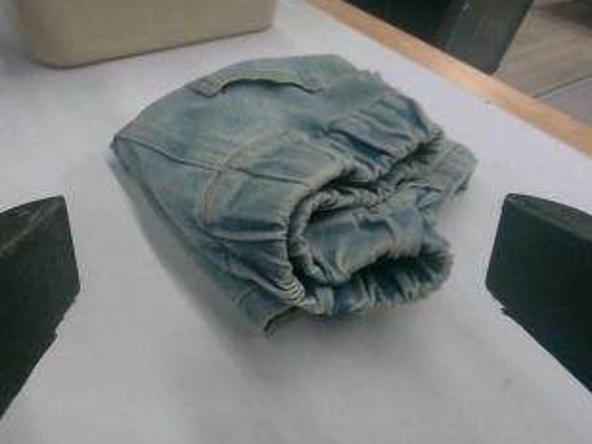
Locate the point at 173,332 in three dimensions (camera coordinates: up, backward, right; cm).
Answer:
(-5.1, -18.8, -5.7)

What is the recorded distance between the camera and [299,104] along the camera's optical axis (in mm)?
279

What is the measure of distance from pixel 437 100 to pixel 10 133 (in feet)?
1.148

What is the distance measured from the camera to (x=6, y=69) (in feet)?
1.051

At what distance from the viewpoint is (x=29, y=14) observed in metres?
0.294

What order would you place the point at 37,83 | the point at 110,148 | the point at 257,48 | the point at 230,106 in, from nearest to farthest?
the point at 230,106, the point at 110,148, the point at 37,83, the point at 257,48

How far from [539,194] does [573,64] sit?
8.543 ft

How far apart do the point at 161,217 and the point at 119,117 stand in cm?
11.1

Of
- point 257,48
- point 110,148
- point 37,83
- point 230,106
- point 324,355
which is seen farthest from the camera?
point 257,48

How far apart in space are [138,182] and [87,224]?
43 millimetres

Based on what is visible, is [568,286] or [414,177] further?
[414,177]

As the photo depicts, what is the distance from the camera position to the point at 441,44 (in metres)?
1.522

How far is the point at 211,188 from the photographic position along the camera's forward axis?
18.2 cm

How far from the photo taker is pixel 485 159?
0.334 metres

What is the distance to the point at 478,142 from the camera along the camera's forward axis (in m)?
0.349

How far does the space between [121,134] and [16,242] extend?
0.192 meters

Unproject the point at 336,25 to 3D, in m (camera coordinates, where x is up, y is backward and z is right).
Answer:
(0.227, -0.485, 0.045)

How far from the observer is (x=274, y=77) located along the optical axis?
0.275 meters

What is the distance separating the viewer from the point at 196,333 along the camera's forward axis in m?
0.190

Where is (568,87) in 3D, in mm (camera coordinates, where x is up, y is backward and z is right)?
(661, -2171, 1320)

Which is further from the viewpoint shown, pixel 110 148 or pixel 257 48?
pixel 257 48

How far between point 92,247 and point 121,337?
0.058 m
